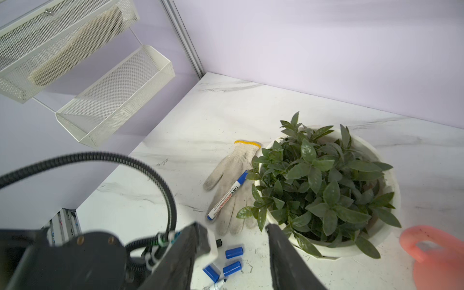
the plant near (321, 181) ahead of fingertips along the approach axis = 0.07 m.
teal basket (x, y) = No teal basket in view.
